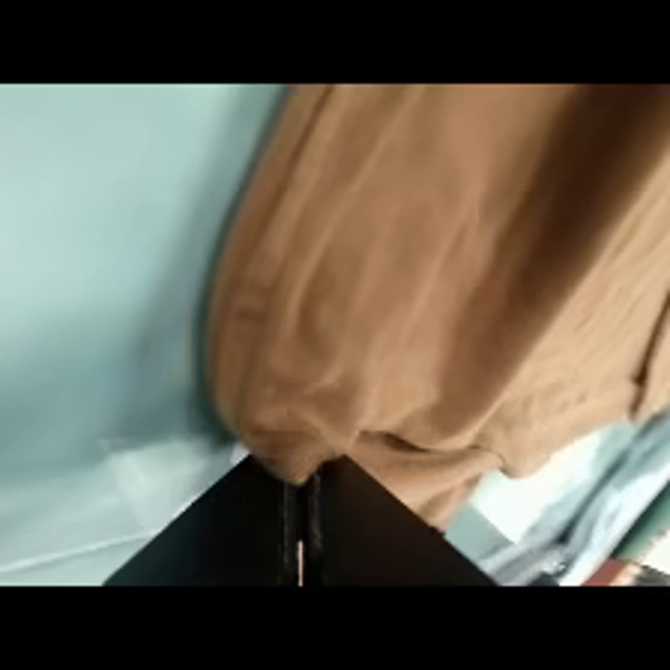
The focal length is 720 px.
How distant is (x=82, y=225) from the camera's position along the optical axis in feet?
0.343

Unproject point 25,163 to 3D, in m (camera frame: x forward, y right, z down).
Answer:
(0.093, -0.037, -0.024)

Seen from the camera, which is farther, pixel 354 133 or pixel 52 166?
pixel 354 133

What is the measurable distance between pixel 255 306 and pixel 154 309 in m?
0.020

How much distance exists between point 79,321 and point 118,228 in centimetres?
1.7

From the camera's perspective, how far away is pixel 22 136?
9.1 cm

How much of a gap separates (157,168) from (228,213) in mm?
18

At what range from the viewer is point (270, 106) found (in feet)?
0.376

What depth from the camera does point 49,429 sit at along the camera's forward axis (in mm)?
125

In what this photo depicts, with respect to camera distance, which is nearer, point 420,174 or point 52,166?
point 52,166

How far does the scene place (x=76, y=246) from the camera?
0.106m

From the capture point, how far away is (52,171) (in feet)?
0.316

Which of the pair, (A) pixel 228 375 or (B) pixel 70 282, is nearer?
(B) pixel 70 282

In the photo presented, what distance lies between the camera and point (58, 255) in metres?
0.105

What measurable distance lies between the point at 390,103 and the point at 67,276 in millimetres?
64

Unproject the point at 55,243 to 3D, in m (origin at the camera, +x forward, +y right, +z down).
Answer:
(0.103, -0.037, -0.015)

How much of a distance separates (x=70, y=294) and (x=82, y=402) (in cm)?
2.4

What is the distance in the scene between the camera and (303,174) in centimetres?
12.5

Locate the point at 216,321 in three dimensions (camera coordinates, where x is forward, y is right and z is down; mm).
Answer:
(136, -18, -5)

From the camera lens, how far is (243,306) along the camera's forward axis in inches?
5.31
